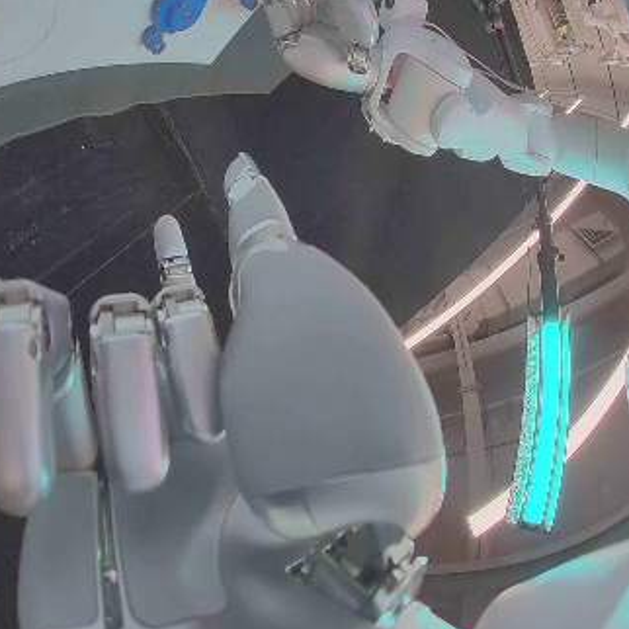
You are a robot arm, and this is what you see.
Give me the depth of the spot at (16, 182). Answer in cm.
33.5

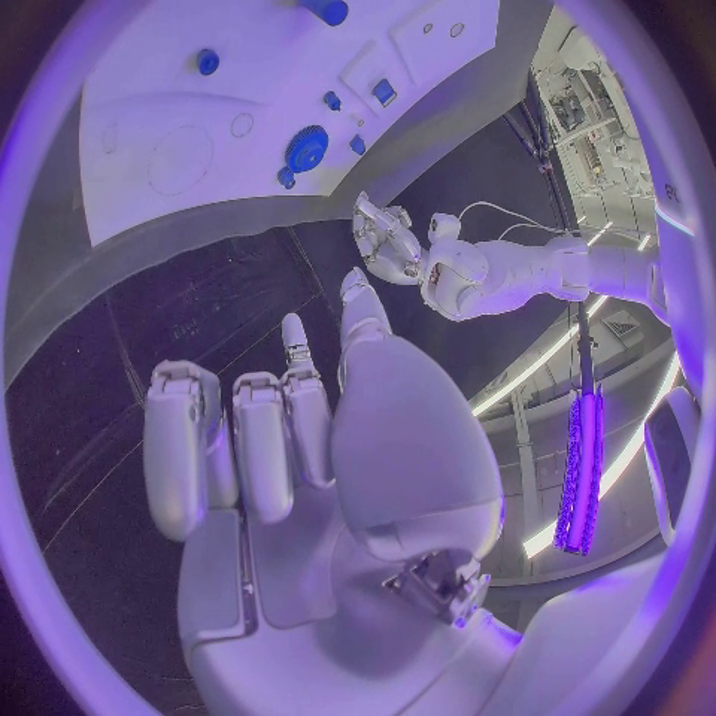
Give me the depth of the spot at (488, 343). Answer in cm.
106.5

